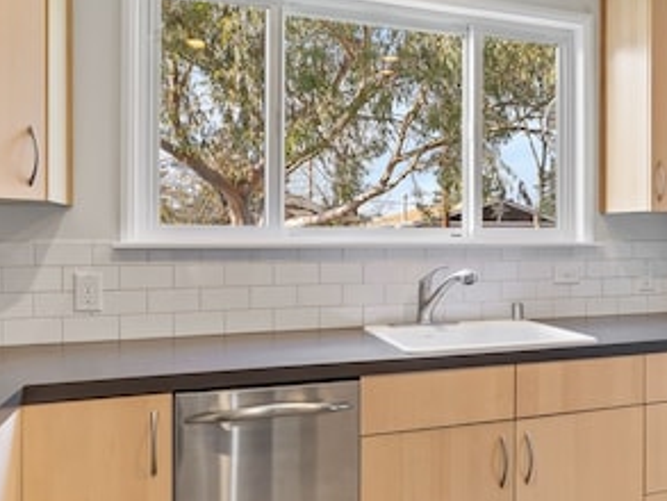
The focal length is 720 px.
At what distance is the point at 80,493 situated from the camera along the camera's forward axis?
179 centimetres

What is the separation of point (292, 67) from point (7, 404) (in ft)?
4.84

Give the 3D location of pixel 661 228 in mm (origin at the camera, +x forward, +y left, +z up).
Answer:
(2854, -1390, 91)

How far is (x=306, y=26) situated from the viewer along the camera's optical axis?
104 inches

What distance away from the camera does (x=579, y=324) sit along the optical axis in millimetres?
2567

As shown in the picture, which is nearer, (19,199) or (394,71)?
(19,199)

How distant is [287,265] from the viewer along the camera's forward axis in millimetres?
2518

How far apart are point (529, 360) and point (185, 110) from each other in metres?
1.40

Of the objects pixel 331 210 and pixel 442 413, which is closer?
pixel 442 413

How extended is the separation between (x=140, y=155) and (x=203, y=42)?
445 mm

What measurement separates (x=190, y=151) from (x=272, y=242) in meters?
0.41

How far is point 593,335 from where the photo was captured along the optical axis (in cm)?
224

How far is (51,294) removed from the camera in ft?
7.73

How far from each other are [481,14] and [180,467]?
188 cm

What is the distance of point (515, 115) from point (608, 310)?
2.91ft

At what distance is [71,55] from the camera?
93.0 inches

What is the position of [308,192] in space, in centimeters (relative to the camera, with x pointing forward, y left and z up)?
(264, 7, 21)

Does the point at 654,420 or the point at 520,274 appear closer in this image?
the point at 654,420

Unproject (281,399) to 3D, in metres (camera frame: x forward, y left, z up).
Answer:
(1.87, 0.12, -0.37)

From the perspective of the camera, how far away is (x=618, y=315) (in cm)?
277

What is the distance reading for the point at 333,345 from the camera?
2169 mm
